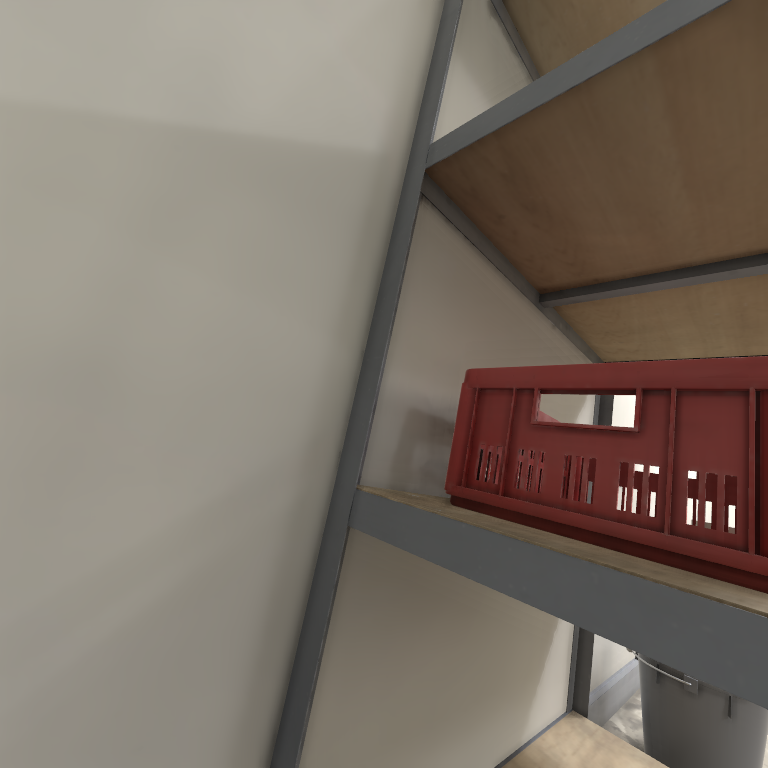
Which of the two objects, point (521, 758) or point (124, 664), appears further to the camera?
point (521, 758)

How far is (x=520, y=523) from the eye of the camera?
0.38m

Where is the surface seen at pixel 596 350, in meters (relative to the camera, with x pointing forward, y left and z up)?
(1.047, -0.598, 0.094)

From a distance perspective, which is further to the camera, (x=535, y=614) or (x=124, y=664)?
(x=535, y=614)

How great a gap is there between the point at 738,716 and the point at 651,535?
3.317ft

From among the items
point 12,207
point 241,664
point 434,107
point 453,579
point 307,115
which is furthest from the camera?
point 453,579

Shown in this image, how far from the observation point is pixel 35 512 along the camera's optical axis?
0.26 metres

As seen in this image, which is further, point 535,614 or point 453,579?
point 535,614

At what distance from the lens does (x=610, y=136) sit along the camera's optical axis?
17.30 inches

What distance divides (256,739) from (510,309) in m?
0.73

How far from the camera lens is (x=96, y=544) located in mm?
288

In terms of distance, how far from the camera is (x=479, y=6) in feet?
2.19

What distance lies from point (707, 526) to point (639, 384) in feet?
1.77

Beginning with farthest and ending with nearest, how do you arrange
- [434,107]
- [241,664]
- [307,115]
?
[434,107] → [307,115] → [241,664]

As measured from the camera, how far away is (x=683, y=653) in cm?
20.0

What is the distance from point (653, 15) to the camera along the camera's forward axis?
32.5 centimetres

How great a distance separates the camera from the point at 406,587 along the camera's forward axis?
528 millimetres

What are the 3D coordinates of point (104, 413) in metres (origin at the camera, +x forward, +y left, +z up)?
(0.292, 0.219, -0.023)

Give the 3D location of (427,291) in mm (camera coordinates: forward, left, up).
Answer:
(563, -66, 140)

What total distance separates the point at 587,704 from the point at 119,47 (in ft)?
4.67

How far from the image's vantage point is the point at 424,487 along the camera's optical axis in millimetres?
556

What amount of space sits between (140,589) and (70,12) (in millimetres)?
451

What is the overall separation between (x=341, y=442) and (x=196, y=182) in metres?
0.30
